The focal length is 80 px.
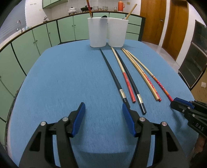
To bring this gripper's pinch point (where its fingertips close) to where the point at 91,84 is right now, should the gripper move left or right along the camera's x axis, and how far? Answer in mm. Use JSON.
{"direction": "left", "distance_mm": 27}

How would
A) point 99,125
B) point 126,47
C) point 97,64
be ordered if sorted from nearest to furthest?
point 99,125 < point 97,64 < point 126,47

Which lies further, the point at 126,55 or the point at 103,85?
the point at 126,55

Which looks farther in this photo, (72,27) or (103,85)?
(72,27)

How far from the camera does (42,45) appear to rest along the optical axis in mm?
1085

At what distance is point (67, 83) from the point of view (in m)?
0.167

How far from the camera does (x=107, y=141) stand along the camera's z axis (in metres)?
0.095

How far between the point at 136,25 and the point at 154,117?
78.34 inches

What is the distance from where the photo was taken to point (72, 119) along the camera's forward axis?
79 millimetres

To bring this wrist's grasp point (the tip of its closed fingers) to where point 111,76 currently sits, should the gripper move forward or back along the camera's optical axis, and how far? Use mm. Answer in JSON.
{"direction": "forward", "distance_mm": 53}

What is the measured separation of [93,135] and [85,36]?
2.073 m

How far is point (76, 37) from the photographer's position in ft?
5.554

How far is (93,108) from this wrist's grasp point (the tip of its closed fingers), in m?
0.018

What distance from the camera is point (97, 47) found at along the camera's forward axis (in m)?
0.294

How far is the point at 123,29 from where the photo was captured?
0.790 ft

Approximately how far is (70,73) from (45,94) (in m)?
0.083

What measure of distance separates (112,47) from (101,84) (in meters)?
0.185

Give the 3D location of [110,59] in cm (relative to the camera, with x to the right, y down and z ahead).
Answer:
(1.8, -7.5, 23.0)

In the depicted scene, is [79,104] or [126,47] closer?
[79,104]

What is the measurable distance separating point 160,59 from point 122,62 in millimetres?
205

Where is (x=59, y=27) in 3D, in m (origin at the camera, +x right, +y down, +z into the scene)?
(-1.145, -1.480, 1.401)

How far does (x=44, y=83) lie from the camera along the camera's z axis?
16.7 cm

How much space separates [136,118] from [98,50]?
258mm

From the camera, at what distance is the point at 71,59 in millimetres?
234

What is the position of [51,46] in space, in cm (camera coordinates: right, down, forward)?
(-122.7, -87.9, 138.4)

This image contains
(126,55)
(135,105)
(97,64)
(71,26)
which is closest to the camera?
(135,105)

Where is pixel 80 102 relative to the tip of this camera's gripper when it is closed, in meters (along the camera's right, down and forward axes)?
(-0.043, -0.003, 0.007)
